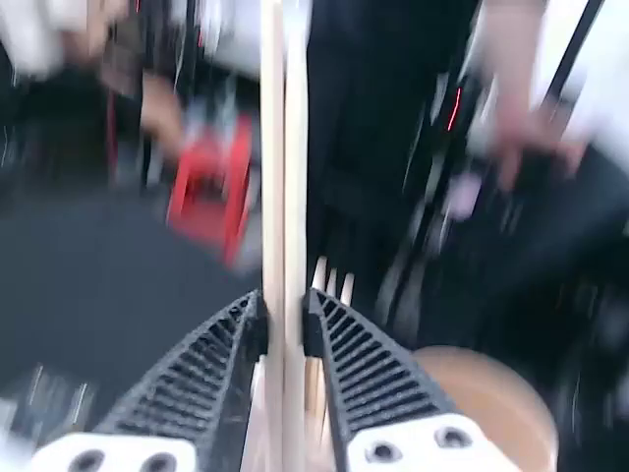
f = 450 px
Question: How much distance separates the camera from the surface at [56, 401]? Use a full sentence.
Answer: In this image, the depth of the surface at [56, 401] is roughly 36 cm.

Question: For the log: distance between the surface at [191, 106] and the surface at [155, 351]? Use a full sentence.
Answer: The vector from the surface at [191, 106] to the surface at [155, 351] has a length of 153 cm.

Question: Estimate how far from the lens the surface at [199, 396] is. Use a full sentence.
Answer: The estimated depth of the surface at [199, 396] from the camera is 9 cm.

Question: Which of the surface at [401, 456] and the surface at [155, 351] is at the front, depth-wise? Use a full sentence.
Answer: The nearer to the camera, of the surface at [401, 456] and the surface at [155, 351], is the surface at [401, 456].

